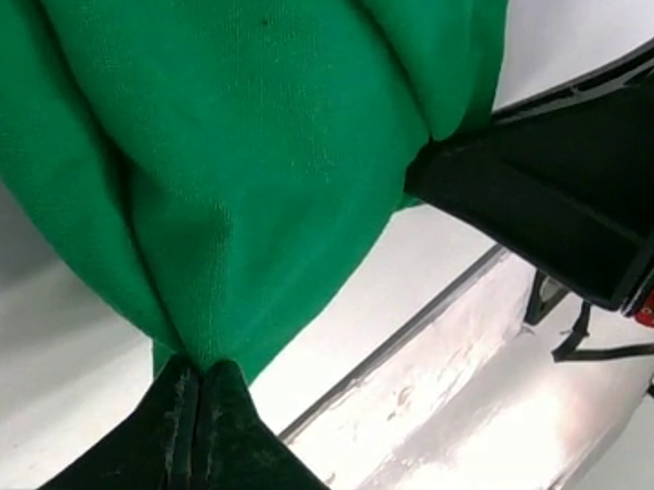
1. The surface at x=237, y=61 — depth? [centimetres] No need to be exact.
I'd estimate 16cm.
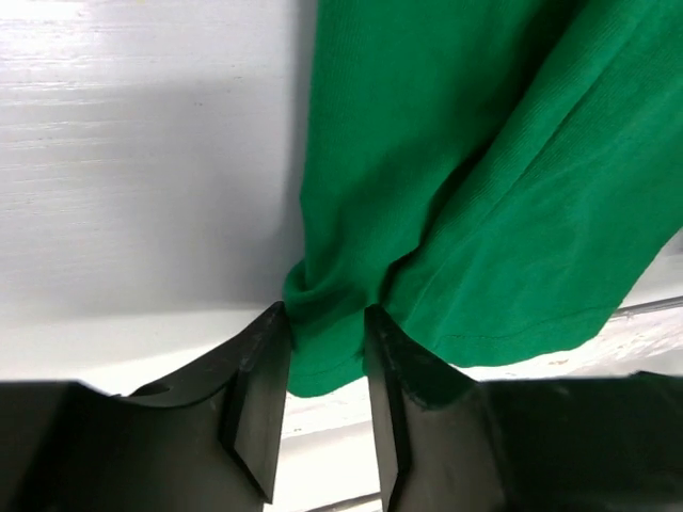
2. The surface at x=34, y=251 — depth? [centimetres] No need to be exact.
I'd estimate 11cm.
